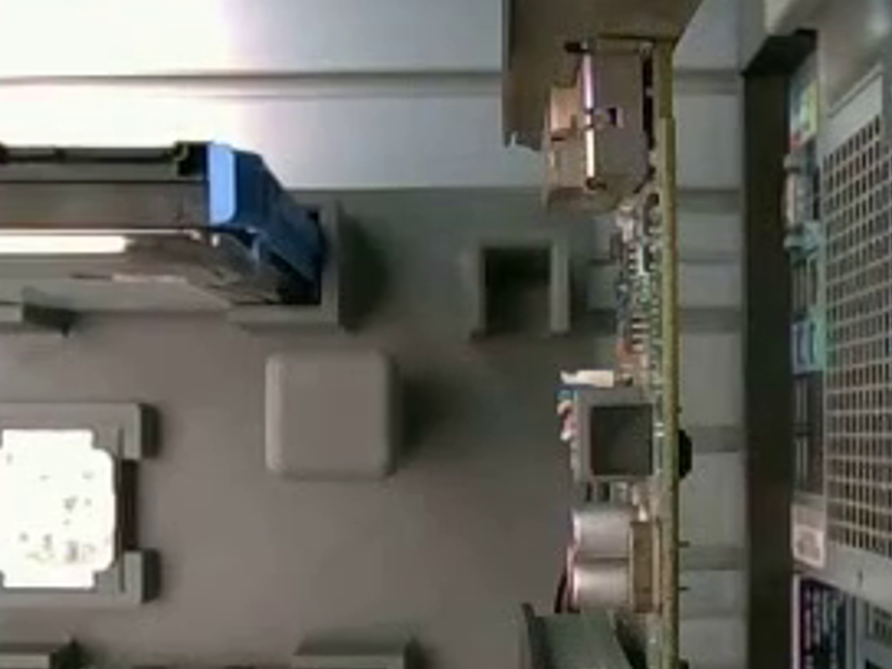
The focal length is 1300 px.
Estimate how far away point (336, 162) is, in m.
0.43
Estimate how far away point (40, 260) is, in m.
0.29
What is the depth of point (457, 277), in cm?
42.8
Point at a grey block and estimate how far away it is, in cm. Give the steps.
Location: (326, 395)
Edge pixels: (332, 345), (332, 480)
Apparent span = 480 - 345 = 135 px
True span ~ 3.0 cm
Distance = focal length * true span / apparent span = 1300 * 3.0 / 135 = 28.9 cm
